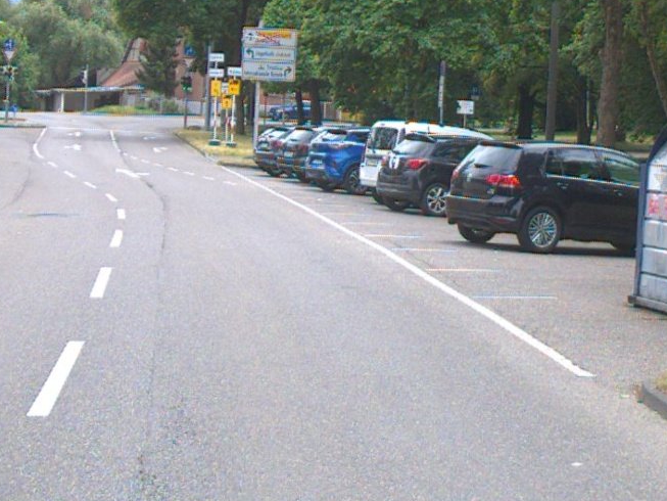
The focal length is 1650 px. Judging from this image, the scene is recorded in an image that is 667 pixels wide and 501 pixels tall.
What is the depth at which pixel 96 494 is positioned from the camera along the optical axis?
7.05m

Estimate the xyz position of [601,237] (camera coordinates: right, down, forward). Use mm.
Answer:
(3644, -173, 22545)

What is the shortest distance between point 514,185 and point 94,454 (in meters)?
14.5

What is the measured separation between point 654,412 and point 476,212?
43.2 feet

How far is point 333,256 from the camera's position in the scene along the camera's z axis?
1991 centimetres

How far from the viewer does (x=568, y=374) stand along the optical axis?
1059cm

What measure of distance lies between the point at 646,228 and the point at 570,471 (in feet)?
26.0

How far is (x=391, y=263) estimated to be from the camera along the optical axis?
18.8 metres

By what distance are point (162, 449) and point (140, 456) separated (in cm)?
23

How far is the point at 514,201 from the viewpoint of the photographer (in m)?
21.9

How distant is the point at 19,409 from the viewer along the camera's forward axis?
30.2ft

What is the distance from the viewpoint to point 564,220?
2230 cm

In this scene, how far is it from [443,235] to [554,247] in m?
2.74

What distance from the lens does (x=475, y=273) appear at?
1797 centimetres

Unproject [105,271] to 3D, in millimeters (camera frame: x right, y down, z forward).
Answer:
(-2454, 207, 17877)

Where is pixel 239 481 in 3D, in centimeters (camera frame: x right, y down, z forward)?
(-42, 97, 746)

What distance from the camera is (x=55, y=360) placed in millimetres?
11170
